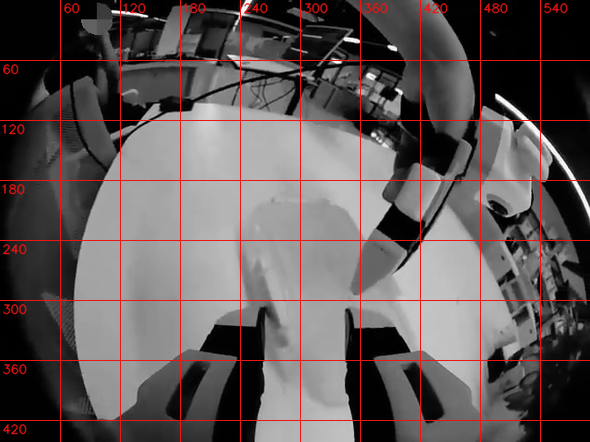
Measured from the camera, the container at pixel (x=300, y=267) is 22.3 cm away.
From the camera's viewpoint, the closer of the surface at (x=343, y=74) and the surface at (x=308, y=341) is the surface at (x=308, y=341).
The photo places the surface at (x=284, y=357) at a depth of 14.8 cm.
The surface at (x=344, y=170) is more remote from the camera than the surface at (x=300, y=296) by 24.9 cm.
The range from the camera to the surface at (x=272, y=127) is 46.8 cm.
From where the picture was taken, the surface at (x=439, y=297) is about 28.8 cm away.
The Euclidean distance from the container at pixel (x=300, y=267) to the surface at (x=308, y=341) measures 8.6 cm.
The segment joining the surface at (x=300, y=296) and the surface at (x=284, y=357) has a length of 6.9 cm.
